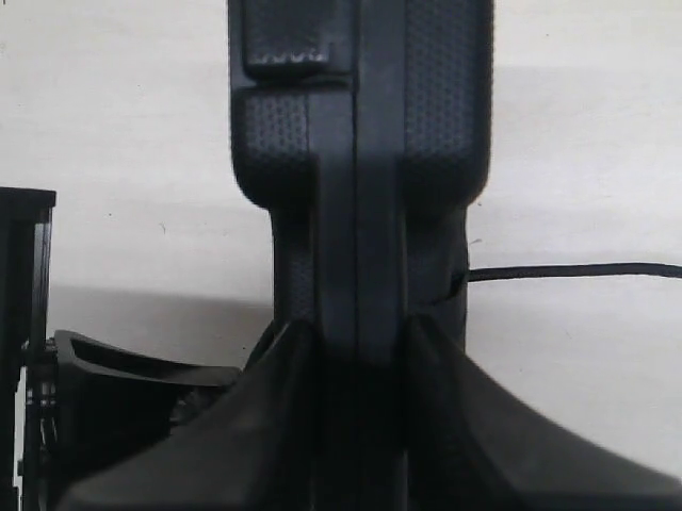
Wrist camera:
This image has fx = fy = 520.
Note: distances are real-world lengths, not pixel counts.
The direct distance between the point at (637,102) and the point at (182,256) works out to 28.4 cm.
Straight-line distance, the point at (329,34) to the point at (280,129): 2.1 cm.
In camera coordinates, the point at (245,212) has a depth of 32.9 cm.
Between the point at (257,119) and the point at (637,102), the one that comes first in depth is the point at (257,119).
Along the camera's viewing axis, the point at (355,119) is 10.6 cm out.
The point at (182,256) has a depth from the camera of 33.5 cm.
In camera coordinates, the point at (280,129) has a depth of 10.8 cm.
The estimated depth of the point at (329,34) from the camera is 10.5 cm.
